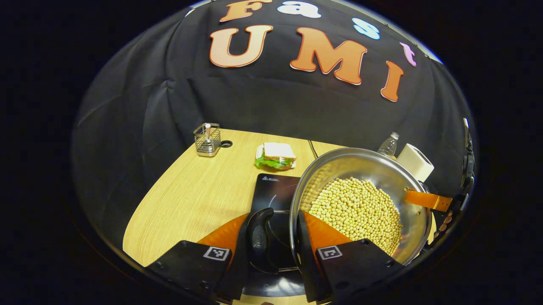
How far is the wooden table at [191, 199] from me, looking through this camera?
approximately 29.5 cm

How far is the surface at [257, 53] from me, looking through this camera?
approximately 45.7 cm

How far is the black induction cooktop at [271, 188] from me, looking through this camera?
approximately 31.6 cm

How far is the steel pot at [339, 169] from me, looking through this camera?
approximately 21.7 cm

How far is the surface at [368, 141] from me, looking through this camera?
approximately 63.0 cm

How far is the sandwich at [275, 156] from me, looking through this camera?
approximately 44.4 cm

